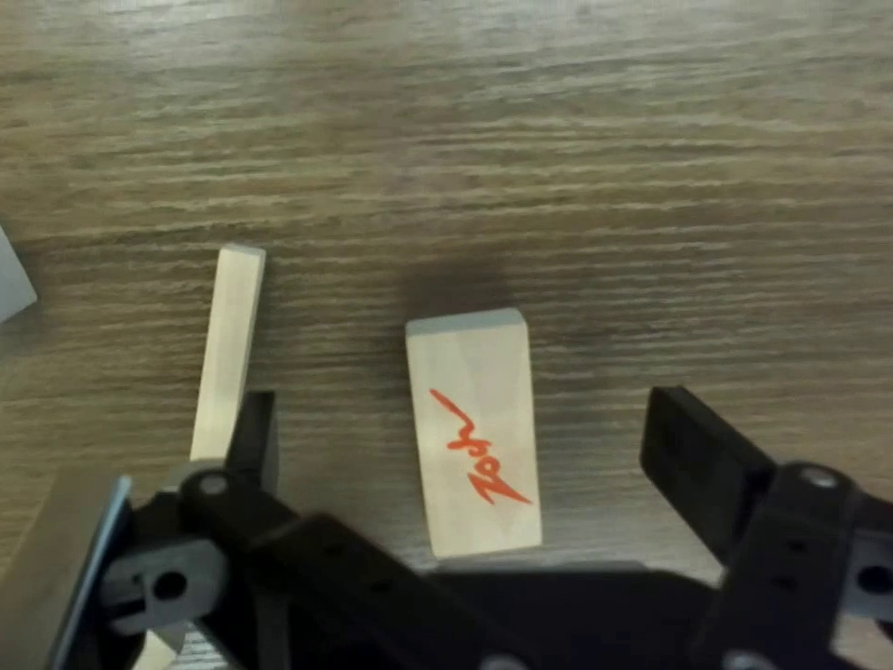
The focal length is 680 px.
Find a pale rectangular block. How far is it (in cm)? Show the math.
Position in the image: (465, 347)
Endpoints: (464, 314), (491, 552)
Apparent size = √((491 − 464)² + (552 − 314)²) = 240 px
True size ≈ 5.9 cm
Distance from the camera = focal length × true size / apparent size = 680 × 5.9 / 240 = 16.7 cm
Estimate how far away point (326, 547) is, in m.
0.09
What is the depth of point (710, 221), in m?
0.16
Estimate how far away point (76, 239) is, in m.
0.17
